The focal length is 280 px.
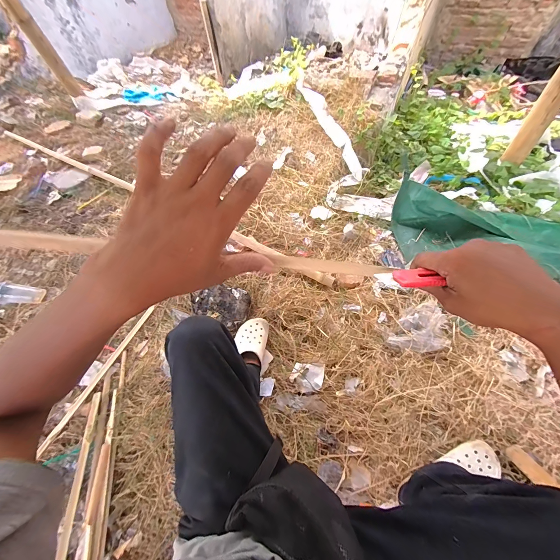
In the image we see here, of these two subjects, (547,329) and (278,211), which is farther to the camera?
(278,211)

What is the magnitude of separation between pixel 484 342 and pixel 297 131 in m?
1.36

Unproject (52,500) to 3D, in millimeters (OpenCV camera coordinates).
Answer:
(-198, 192, 240)

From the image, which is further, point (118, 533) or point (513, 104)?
point (513, 104)

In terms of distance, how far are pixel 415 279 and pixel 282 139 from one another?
1.50 metres

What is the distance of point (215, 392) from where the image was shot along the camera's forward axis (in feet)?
1.55

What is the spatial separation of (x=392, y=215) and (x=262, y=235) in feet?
1.87

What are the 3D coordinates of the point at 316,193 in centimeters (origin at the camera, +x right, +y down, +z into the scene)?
(17.4, -41.1, 130.7)

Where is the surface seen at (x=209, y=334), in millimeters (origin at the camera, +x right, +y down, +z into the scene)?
(-124, 95, 481)

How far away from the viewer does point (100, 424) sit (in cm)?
83.3

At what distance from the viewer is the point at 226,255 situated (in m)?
0.26

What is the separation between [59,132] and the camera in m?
1.86

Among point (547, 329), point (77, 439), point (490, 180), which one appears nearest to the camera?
point (547, 329)

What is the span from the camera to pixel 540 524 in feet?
1.13

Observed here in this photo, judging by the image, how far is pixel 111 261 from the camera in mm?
205

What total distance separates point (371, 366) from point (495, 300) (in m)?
0.68

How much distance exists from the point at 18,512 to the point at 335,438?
2.290 feet

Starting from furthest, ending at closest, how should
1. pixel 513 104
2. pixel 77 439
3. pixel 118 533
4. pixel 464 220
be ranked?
pixel 513 104 > pixel 464 220 > pixel 77 439 > pixel 118 533

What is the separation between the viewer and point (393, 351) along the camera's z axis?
0.86 meters

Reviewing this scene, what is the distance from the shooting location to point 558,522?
1.088ft

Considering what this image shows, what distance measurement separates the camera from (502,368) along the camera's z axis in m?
0.78

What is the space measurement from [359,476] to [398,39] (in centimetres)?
221.6

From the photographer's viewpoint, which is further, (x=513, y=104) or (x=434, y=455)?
(x=513, y=104)
